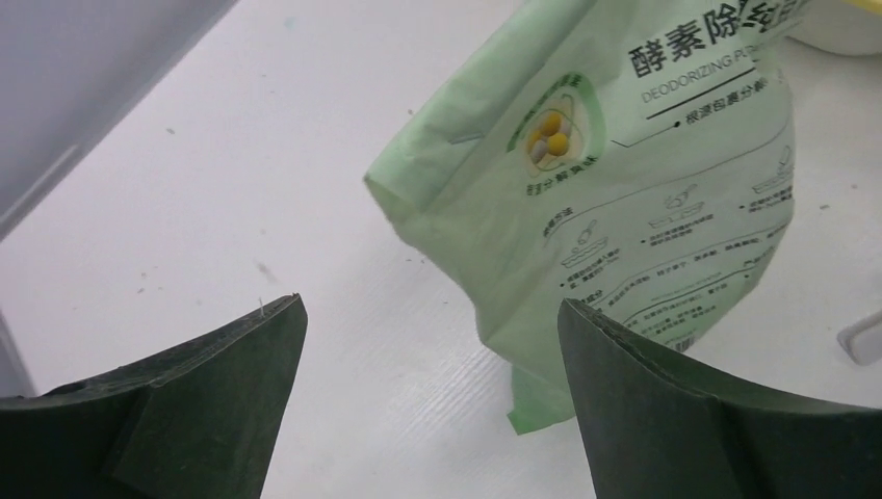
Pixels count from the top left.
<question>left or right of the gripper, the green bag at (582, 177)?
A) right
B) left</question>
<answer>A</answer>
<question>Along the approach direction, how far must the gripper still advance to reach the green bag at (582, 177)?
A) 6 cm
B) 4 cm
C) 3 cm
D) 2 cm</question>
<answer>A</answer>
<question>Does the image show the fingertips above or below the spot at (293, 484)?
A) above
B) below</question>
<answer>A</answer>
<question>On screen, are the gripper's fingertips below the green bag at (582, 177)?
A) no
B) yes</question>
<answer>B</answer>
